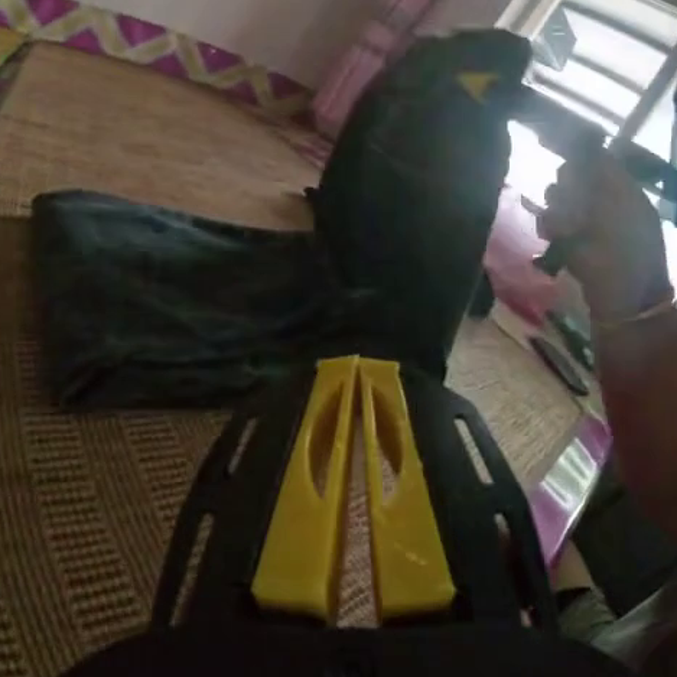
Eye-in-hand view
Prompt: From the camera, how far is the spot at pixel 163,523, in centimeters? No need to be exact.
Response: roughly 25 cm

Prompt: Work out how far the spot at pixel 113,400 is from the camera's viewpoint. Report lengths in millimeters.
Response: roughly 303 mm

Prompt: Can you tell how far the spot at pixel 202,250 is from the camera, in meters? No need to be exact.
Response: roughly 0.53 m

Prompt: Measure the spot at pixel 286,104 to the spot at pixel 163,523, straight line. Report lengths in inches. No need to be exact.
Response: roughly 101 in

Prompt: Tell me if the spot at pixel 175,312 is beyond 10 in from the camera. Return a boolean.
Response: true

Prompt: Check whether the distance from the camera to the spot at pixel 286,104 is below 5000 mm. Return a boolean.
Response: true

